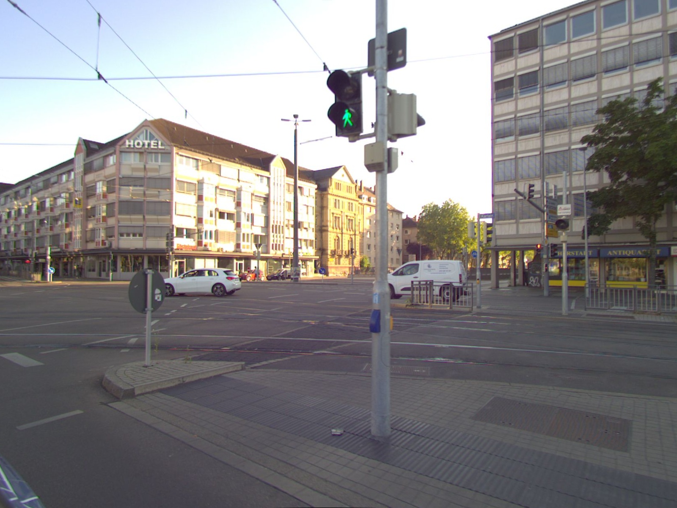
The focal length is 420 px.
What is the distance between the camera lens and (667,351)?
26.6 feet

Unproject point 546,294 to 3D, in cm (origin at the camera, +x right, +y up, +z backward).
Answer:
(1355, -258, -2785)

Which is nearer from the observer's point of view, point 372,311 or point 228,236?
point 372,311

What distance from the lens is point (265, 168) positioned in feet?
221

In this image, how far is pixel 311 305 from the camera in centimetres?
1760

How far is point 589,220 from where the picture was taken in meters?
29.2

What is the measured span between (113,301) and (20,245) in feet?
249

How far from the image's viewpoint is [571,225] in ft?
98.0

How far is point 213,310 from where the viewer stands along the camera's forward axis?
14.9 m

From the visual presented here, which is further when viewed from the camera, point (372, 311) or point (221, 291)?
point (221, 291)

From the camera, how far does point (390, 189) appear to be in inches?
141

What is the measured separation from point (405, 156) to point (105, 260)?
5902 centimetres

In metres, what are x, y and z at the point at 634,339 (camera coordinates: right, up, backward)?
(6.49, -1.83, -9.43)

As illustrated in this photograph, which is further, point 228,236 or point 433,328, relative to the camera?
point 228,236

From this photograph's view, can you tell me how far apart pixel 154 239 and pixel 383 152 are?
54.0 m

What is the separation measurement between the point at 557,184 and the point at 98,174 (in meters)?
53.6

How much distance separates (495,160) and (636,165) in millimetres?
11507

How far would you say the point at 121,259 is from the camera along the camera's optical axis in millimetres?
52353

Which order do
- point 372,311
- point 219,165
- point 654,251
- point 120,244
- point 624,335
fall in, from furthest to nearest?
point 219,165 > point 120,244 > point 654,251 > point 372,311 > point 624,335

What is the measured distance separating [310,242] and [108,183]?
34.4 metres

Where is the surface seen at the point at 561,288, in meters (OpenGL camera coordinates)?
(15.72, -2.33, -30.15)

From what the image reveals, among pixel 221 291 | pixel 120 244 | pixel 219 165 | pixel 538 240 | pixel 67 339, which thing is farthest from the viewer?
pixel 219 165

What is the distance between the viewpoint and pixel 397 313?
14713 mm
